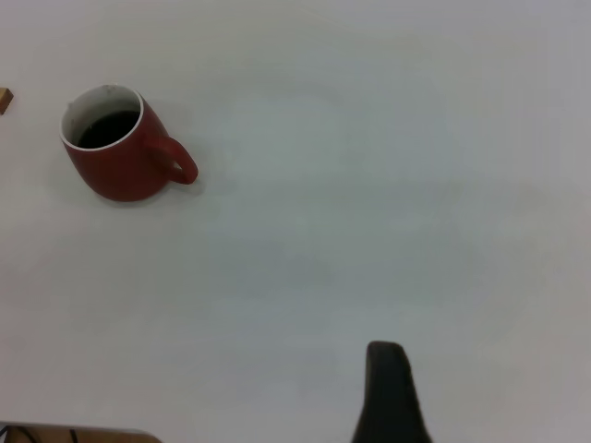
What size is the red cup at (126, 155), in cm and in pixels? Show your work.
Actual size ~ 11.4 cm
Endpoints: (78, 97), (157, 192)
Apparent size = sqrt((157 - 78)**2 + (192 - 97)**2) = 124 px
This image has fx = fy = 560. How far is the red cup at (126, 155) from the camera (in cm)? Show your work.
Distance = focal length * actual size / apparent size = 560 * 11.4 / 124 = 51.5 cm
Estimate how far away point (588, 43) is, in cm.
61.4
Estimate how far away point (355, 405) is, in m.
0.452
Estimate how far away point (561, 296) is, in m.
0.481
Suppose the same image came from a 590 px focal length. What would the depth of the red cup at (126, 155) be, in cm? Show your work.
Distance = focal length * actual size / apparent size = 590 * 11.4 / 124 = 54.2 cm
